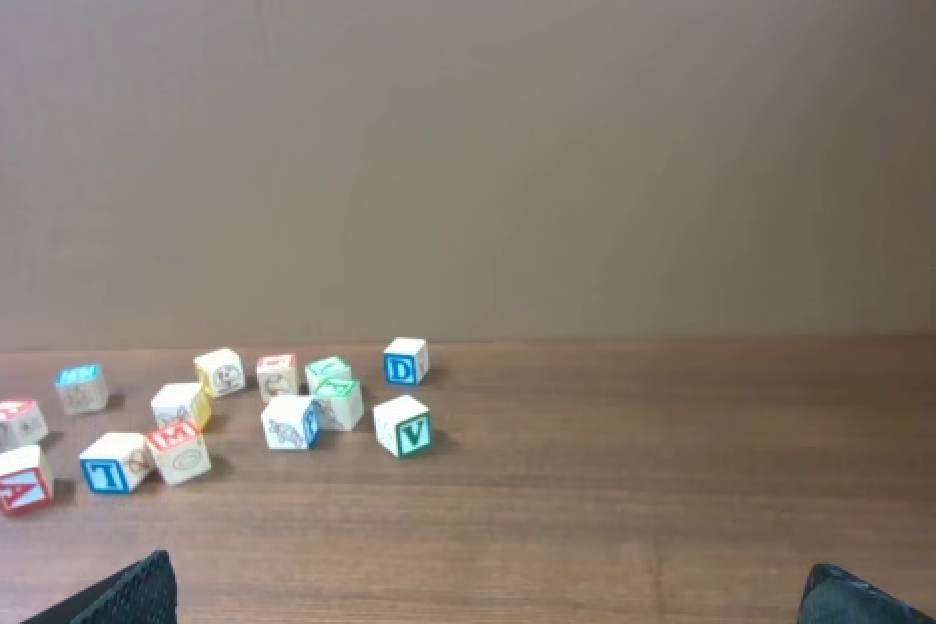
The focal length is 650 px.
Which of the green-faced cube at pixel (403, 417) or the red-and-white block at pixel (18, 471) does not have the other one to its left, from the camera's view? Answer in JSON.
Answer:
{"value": "the red-and-white block"}
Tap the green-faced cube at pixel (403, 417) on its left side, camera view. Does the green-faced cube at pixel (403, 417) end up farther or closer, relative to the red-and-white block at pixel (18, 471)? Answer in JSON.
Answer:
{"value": "farther"}
